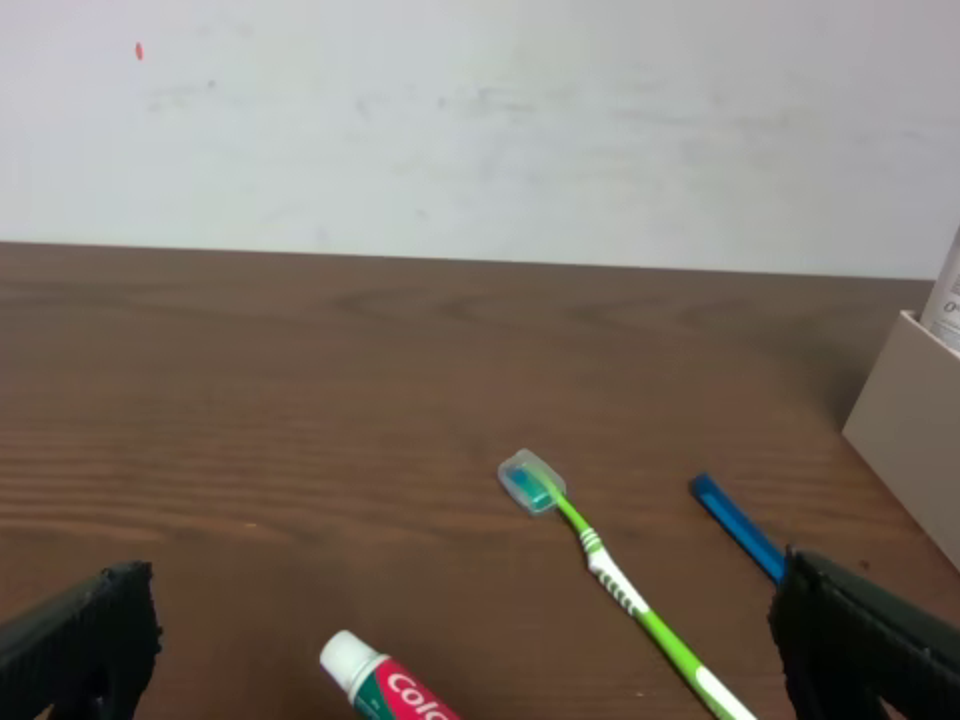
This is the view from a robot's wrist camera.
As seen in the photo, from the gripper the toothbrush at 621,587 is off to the right.
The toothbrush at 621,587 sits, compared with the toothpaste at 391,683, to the right in the photo.
